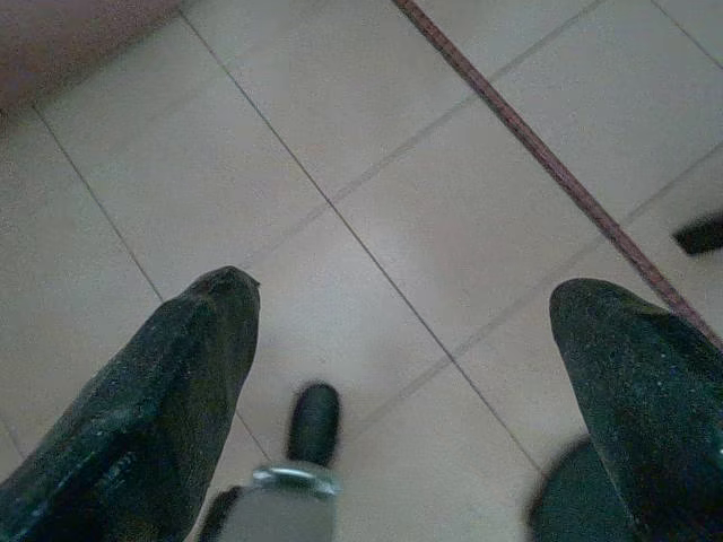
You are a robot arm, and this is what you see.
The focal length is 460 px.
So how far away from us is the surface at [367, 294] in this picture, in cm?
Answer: 68.7 cm.
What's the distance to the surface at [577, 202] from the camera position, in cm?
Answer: 70.0 cm.
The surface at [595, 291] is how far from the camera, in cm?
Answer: 8.5 cm.
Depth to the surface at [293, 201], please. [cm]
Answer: 71.5 cm.
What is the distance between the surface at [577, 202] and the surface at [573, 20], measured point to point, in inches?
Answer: 12.5 in.
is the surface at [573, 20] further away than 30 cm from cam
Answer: Yep.
